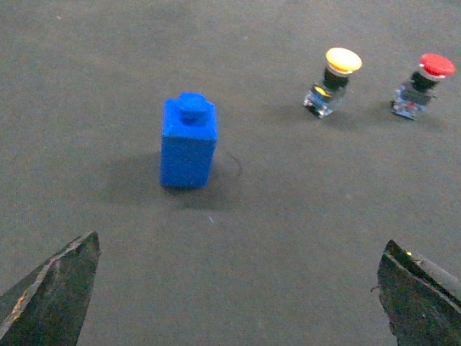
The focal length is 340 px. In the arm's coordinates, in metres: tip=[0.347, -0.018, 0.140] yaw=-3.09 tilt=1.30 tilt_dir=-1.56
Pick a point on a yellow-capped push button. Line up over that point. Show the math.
Yellow-capped push button: pixel (334, 80)
Where the gripper would land: below the picture
Gap right in the picture ~ 0.157 m
Gap up in the picture ~ 0.303 m
Picture right, in the arm's axes = (cos(yaw), sin(yaw)) = (cos(-3.09), sin(-3.09)) = (-0.999, -0.052)
Picture up, in the arm's axes = (-sin(yaw), cos(yaw)) = (0.052, -0.999)
Move = gap right * picture right + gap up * picture up = 0.157 * (-0.999, -0.052) + 0.303 * (0.052, -0.999) = (-0.141, -0.311) m
Target = tip + move = (0.347, -0.018) + (-0.141, -0.311) = (0.206, -0.329) m
Length of the move = sqrt((-0.141)**2 + (-0.311)**2) = 0.341 m
Lined up already (within 0.02 m)? 0.341 >= 0.02, so no
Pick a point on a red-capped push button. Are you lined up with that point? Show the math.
Red-capped push button: pixel (423, 84)
Where the gripper would land: below the picture
Gap right in the picture ~ 0.282 m
Gap up in the picture ~ 0.324 m
Picture right, in the arm's axes = (cos(yaw), sin(yaw)) = (cos(-3.09), sin(-3.09)) = (-0.999, -0.052)
Picture up, in the arm's axes = (-sin(yaw), cos(yaw)) = (0.052, -0.999)
Move = gap right * picture right + gap up * picture up = 0.282 * (-0.999, -0.052) + 0.324 * (0.052, -0.999) = (-0.265, -0.338) m
Target = tip + move = (0.347, -0.018) + (-0.265, -0.338) = (0.082, -0.356) m
Length of the move = sqrt((-0.265)**2 + (-0.338)**2) = 0.429 m
Lined up (within 0.02 m)? 0.429 >= 0.02, so no
